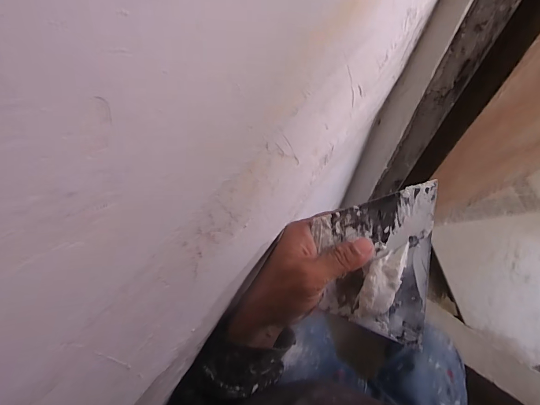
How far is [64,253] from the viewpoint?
0.301ft

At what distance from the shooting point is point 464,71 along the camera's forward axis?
1.216 ft

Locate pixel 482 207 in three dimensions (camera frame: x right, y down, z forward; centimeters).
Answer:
(69.1, 1.5, 111.6)

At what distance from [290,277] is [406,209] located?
0.11 meters

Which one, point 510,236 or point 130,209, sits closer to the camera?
point 130,209

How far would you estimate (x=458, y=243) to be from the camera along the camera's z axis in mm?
1049

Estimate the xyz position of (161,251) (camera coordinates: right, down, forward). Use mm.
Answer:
(-42, 19, 133)

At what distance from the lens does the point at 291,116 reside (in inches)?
6.76

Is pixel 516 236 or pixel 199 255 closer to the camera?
pixel 199 255

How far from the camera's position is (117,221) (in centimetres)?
10.3

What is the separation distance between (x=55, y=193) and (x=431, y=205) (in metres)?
0.28

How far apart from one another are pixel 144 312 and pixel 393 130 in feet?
1.32

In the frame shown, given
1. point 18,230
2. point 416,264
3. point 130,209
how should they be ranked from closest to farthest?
point 18,230 < point 130,209 < point 416,264

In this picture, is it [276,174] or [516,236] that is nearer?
[276,174]

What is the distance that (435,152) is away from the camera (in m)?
0.59

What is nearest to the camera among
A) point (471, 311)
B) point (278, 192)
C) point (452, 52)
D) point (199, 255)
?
point (199, 255)

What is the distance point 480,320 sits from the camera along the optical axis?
93.7 centimetres

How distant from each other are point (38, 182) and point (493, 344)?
1.09m

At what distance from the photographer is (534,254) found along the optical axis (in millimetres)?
1038

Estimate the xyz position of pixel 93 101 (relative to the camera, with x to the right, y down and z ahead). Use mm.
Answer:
(-37, -21, 72)

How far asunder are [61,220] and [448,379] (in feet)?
2.72

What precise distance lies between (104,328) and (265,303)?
17.5cm

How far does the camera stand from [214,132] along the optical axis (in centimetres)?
12.0
